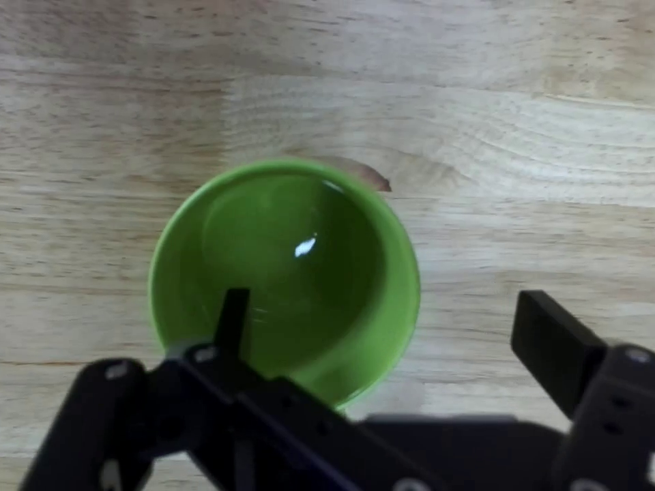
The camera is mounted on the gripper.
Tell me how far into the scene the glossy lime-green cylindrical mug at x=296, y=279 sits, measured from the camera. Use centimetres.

24 cm

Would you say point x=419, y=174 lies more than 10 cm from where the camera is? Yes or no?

yes

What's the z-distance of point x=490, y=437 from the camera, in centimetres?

9 cm

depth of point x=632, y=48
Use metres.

0.25 m

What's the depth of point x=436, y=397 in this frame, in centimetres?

28 cm

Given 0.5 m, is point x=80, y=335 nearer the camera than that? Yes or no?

yes

